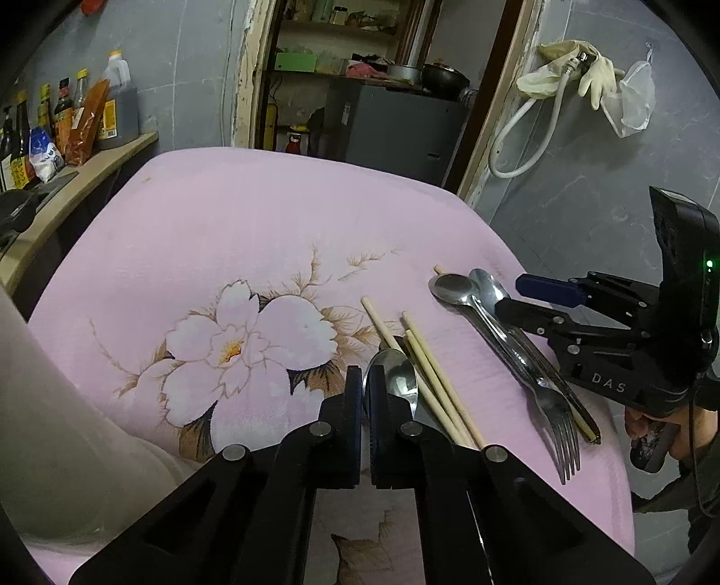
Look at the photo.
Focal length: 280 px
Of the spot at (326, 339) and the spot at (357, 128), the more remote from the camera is the spot at (357, 128).
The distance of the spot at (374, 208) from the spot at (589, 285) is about 21.6 centimetres.
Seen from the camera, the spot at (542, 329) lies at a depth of 14.4 centimetres.
